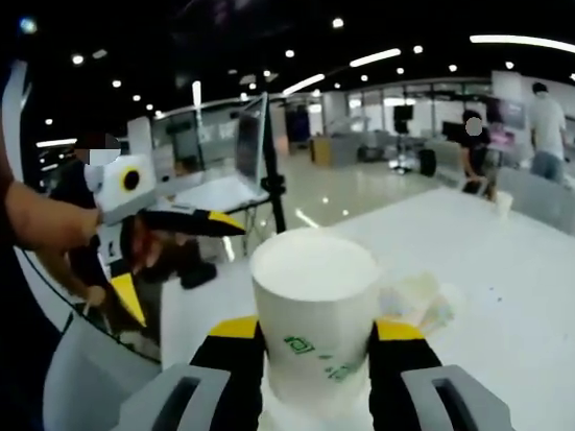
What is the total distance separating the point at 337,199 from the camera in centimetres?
339.2

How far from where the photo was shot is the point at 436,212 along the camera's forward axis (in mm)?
650

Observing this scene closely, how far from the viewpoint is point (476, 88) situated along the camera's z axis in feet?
9.59

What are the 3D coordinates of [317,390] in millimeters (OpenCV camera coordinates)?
(12, 85, 82)

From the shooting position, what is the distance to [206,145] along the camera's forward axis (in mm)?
5485

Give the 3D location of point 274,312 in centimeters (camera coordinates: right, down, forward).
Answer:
(-0.5, 3.6, 7.6)

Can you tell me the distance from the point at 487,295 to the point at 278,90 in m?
6.22

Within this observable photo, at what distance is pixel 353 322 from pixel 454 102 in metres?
5.82

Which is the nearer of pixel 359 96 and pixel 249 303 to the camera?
pixel 249 303

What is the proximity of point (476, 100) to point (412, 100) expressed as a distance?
167.3cm

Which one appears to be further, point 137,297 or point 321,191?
point 321,191

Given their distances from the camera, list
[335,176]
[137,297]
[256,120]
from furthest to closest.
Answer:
[335,176]
[256,120]
[137,297]

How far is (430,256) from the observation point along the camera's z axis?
1.453 feet

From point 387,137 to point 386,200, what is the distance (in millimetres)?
2604

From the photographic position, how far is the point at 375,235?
58.0 cm

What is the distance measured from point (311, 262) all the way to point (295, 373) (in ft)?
0.18

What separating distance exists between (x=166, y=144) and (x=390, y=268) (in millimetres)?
6065

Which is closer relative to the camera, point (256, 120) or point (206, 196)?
point (256, 120)

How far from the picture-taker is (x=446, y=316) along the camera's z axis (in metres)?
0.23

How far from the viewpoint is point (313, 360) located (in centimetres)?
7.7

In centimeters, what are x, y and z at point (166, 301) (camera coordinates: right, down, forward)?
(-28.8, 19.4, 43.4)

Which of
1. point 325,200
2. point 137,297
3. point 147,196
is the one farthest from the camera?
point 325,200

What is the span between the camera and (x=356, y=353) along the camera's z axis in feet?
0.26
